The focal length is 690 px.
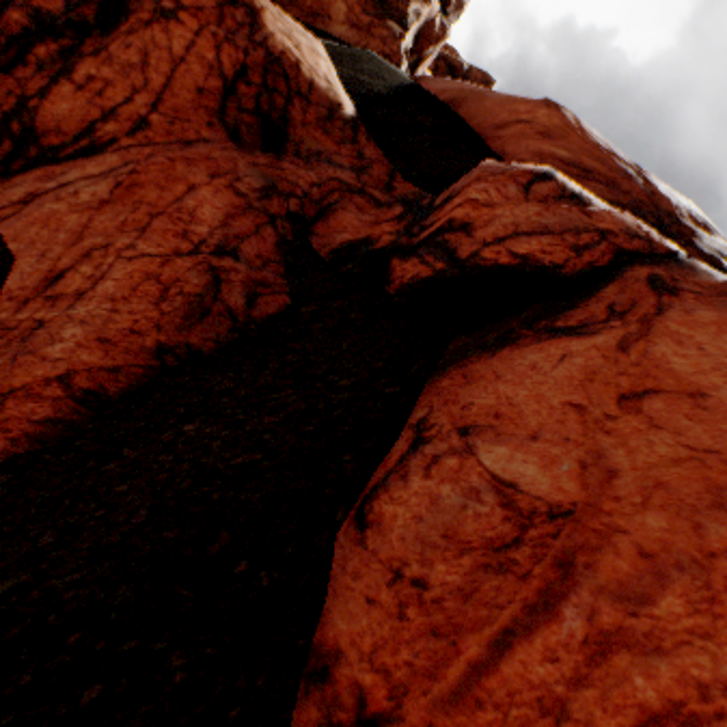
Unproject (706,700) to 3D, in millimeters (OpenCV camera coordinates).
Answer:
(1536, 1504, 2882)

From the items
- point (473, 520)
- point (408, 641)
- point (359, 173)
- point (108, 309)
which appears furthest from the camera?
point (359, 173)

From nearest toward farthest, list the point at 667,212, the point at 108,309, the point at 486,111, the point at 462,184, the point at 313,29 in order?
the point at 108,309 → the point at 462,184 → the point at 667,212 → the point at 486,111 → the point at 313,29

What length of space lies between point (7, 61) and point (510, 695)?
7231 mm

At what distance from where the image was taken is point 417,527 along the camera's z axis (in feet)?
13.2

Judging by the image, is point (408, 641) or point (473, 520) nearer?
point (408, 641)

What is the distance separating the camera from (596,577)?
3.25m

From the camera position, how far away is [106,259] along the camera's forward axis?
5.69 m

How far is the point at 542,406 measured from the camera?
14.5ft

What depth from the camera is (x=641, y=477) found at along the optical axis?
3.59 meters

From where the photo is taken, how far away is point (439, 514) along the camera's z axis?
4004 mm

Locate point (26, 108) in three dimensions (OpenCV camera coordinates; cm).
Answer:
(-309, -236, 691)

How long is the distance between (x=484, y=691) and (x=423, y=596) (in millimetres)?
621

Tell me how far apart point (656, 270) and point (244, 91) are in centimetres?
454

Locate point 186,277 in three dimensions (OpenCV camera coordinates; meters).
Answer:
(-1.31, -0.64, 5.44)

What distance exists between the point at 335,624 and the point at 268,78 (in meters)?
5.69

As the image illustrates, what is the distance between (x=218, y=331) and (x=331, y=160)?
2.72 m

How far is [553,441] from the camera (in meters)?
4.10

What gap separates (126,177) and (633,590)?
5447mm

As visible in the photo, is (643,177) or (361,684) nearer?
(361,684)

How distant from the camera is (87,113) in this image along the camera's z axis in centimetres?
702

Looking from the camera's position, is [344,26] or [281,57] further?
[344,26]

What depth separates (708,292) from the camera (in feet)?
16.0
